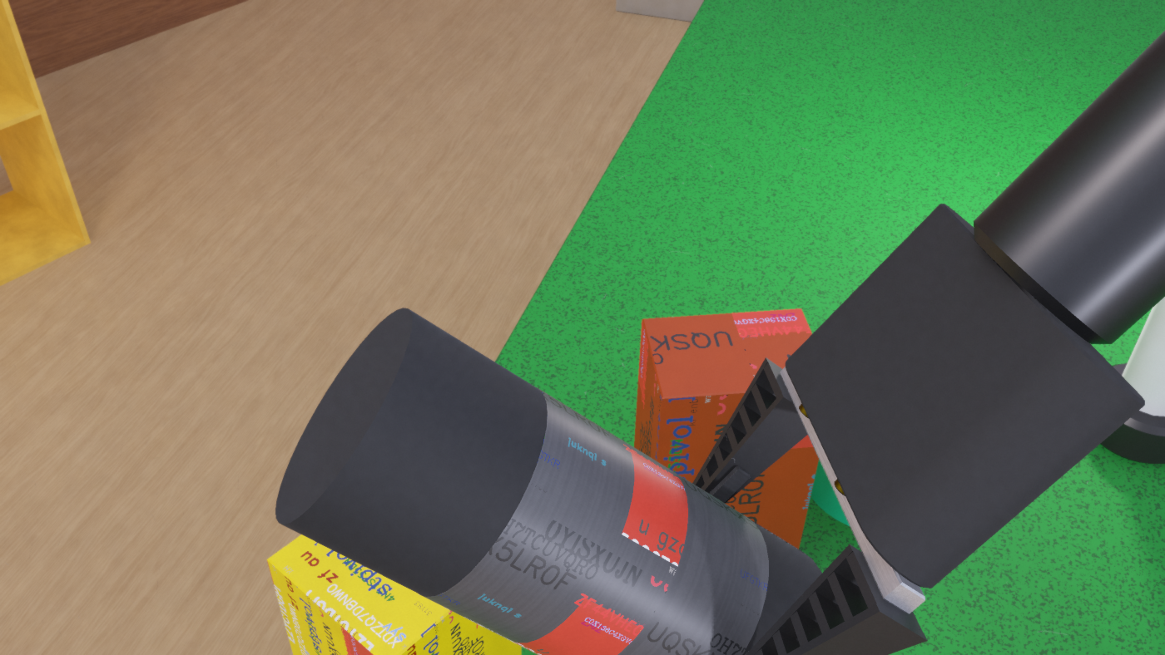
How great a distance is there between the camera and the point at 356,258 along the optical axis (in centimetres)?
213.1

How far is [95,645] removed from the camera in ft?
4.775

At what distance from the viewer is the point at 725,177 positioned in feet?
3.395

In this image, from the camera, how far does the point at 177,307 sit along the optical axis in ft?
6.591

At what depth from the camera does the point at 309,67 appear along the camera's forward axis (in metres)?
2.753

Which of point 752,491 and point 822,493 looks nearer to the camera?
point 752,491

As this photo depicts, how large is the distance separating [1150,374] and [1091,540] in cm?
12.1

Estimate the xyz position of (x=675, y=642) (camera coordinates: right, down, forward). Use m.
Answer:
(0.023, 0.079, 0.271)

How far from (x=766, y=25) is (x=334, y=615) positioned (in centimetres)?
105.2

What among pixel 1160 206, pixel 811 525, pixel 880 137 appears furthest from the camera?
pixel 880 137

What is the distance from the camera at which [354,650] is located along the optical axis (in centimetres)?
41.3

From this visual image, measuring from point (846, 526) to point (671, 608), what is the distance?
46.9 centimetres

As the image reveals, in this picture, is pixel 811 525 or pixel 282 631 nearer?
pixel 811 525

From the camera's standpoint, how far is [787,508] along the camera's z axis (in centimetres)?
62.8

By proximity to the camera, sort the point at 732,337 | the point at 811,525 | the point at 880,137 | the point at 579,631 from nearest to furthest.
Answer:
the point at 579,631
the point at 732,337
the point at 811,525
the point at 880,137

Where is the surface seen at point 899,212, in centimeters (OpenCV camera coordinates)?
(29.0, -10.6, 99.3)

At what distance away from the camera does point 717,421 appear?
22.59 inches

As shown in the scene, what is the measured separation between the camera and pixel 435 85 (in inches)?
105.91

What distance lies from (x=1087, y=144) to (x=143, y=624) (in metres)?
1.499

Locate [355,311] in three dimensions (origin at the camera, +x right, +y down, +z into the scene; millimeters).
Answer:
(-420, -30, 2006)

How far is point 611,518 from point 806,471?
367 mm

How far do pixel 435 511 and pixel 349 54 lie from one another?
2737 mm
